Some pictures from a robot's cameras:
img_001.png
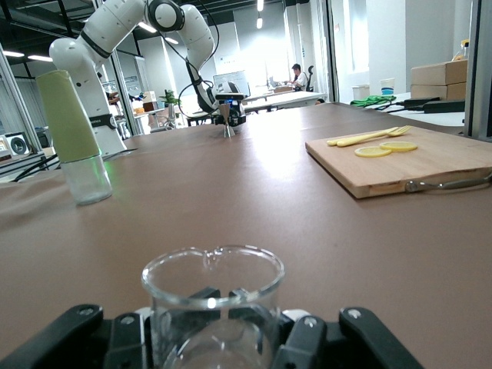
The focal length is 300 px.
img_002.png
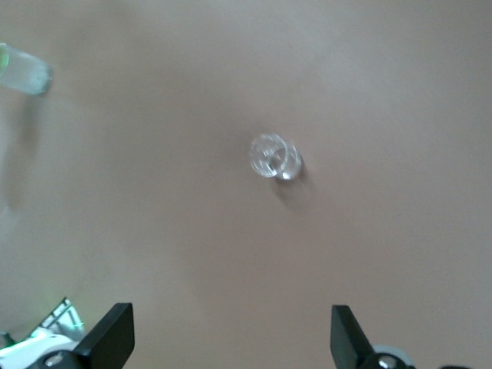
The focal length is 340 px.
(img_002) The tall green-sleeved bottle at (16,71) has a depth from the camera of 63cm.
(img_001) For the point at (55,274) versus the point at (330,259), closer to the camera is the point at (330,259).
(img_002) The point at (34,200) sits 67cm from the camera.
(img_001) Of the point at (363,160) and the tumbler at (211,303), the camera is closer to the tumbler at (211,303).
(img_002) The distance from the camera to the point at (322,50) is 43cm.
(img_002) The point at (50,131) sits 67cm from the camera.
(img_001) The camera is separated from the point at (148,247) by 34cm.
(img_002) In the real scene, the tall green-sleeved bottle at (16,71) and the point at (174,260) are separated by 47cm, point to point.
